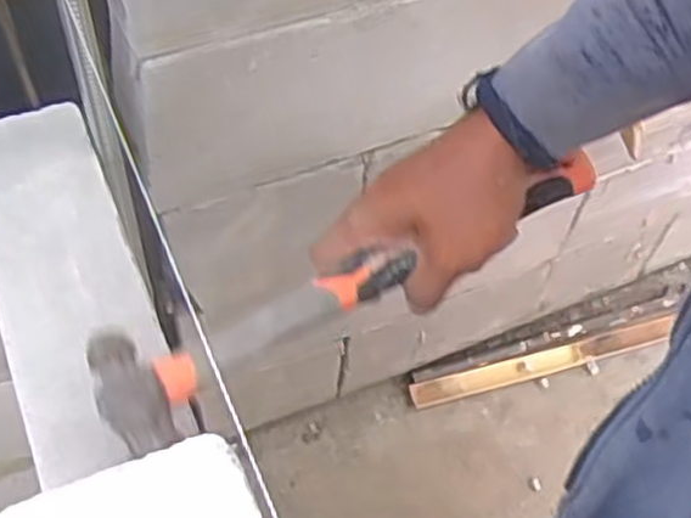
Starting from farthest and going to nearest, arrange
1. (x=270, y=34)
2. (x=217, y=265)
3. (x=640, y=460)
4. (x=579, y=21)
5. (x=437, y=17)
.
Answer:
(x=217, y=265) → (x=437, y=17) → (x=270, y=34) → (x=579, y=21) → (x=640, y=460)

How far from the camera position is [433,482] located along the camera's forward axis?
1440mm

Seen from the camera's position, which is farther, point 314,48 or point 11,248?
point 314,48

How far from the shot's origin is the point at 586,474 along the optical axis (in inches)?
16.52

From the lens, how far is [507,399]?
59.68 inches

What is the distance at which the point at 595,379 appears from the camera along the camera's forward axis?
1.562 m

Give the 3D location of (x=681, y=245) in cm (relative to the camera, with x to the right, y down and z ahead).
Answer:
(62.8, -2.6, 162.3)

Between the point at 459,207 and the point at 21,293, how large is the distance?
31.1cm

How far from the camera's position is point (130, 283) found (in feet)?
2.007

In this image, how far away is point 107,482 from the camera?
1.096 feet

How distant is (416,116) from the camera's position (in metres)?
0.931

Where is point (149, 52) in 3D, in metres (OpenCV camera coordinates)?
(-0.160, -0.168, 0.711)

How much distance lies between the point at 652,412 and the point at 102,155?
1.544 ft

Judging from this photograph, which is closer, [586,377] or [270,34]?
[270,34]

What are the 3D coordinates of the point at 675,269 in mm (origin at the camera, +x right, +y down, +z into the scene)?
(635, 20, 1670)

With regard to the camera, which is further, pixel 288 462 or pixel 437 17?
pixel 288 462

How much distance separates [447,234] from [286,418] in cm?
99.8

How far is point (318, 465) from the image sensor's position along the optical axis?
1.431 meters

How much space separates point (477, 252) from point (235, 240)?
1.713ft

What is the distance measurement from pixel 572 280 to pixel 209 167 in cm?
87.5

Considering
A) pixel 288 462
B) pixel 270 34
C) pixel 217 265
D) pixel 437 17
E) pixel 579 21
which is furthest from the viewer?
pixel 288 462

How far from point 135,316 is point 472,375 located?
1.008 metres

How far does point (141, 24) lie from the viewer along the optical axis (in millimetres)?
686
